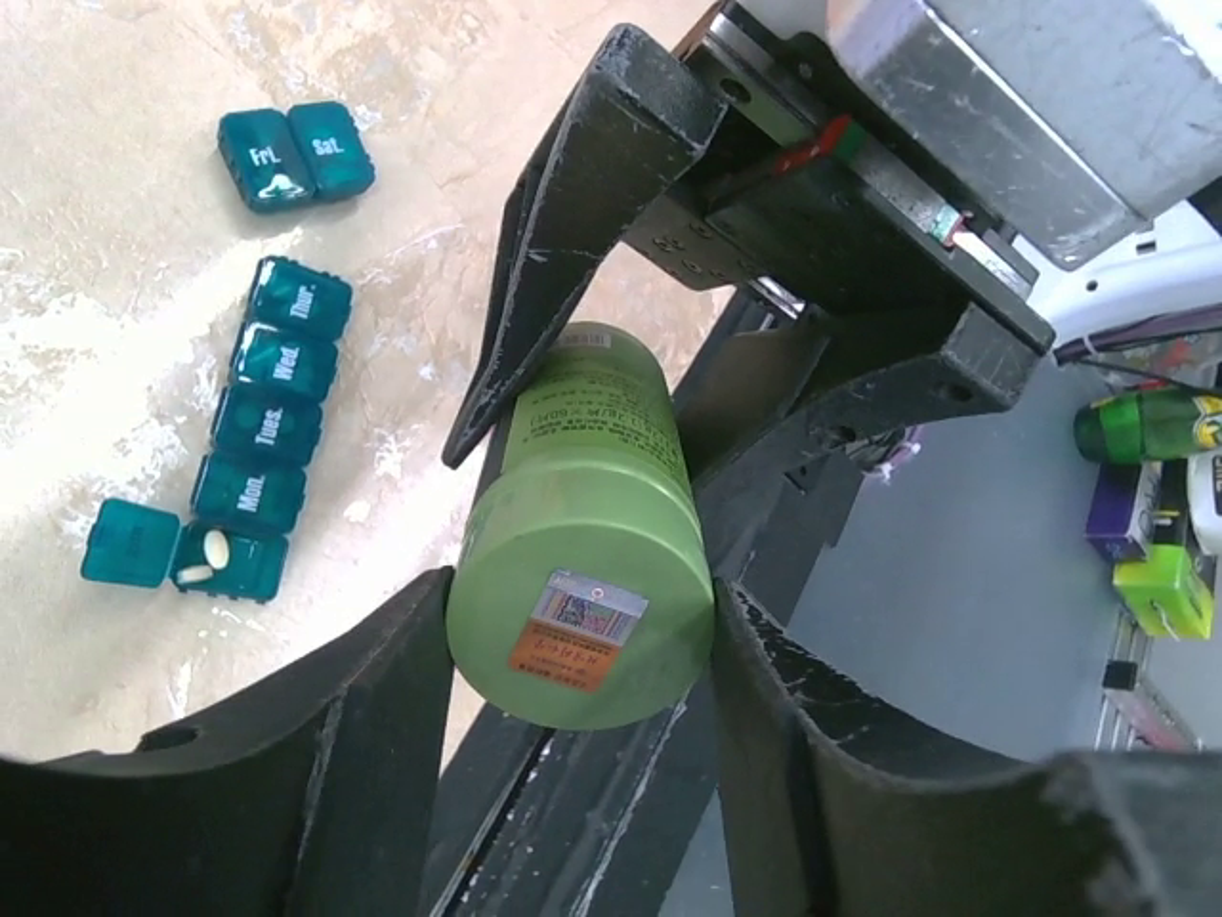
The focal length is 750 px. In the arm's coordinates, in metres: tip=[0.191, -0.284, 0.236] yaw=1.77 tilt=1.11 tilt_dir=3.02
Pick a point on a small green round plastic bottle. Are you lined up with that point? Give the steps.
Small green round plastic bottle: pixel (579, 612)
Where the gripper would land if it went straight down: (582, 587)
Offset right in the picture ≈ -0.009 m
Offset up in the picture ≈ -0.004 m
Picture right, in the arm's axes = (cos(yaw), sin(yaw)) = (cos(1.77), sin(1.77)) = (-0.198, 0.980)
Picture up, in the arm's axes = (-sin(yaw), cos(yaw)) = (-0.980, -0.198)
Move = offset right × picture right + offset up × picture up = -0.009 × (-0.198, 0.980) + (-0.004) × (-0.980, -0.198) = (0.006, -0.008) m
Goal = tip + move = (0.191, -0.284) + (0.006, -0.008) = (0.197, -0.292) m
Length of the move = √(0.006² + (-0.008)²) = 0.010 m
Lined up (within 0.02 m)? 0.010 < 0.02, so yes
